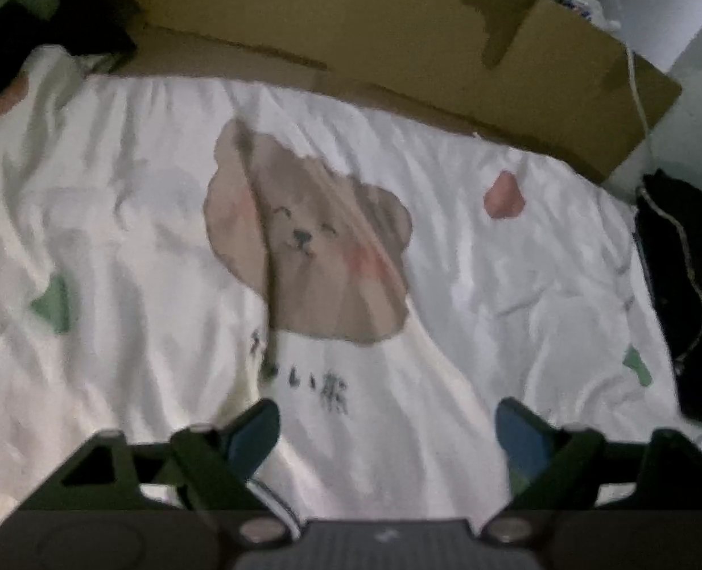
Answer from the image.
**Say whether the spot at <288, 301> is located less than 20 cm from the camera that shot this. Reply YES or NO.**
NO

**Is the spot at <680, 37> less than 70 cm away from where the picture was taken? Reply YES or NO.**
YES

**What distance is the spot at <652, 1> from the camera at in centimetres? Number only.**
39.9

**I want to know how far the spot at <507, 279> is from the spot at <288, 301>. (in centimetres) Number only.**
20.6

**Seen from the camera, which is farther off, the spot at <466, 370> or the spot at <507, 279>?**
spot at <507, 279>

